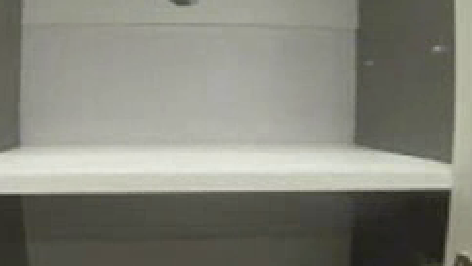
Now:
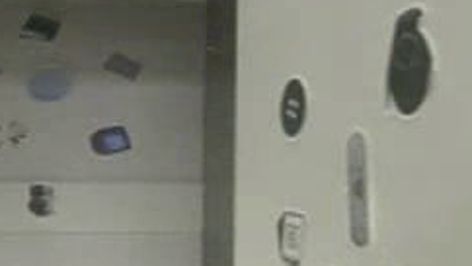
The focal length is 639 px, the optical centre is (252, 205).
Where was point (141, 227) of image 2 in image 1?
[290, 21]
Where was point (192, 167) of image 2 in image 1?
out of view
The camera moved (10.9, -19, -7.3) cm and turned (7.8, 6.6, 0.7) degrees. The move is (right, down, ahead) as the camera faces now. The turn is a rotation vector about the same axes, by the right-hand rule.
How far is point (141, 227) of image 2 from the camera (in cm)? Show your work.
In image 1: (290, 21)
Lens distortion: too large to triangulate
Estimated depth: about 78.1 cm
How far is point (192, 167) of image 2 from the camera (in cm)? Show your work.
In image 1: out of view, so can't triangulate
Estimated depth: about 79.5 cm
